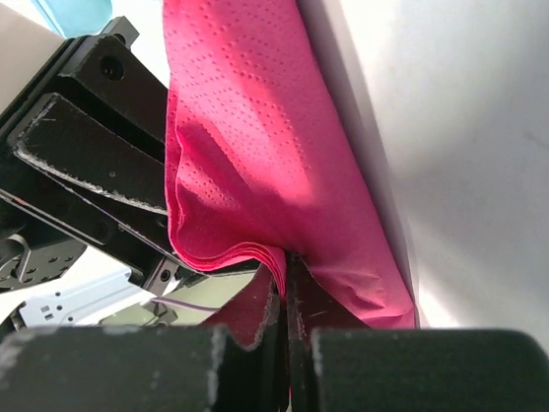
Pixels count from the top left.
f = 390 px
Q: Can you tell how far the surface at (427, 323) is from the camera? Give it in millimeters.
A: 182 mm
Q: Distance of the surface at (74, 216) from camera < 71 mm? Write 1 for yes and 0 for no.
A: 0
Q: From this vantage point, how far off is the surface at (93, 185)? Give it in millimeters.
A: 134 mm
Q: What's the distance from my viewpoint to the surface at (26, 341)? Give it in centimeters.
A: 3.4 cm
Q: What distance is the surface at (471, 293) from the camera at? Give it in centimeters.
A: 12.7 cm
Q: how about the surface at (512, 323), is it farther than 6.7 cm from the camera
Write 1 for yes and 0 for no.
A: 1
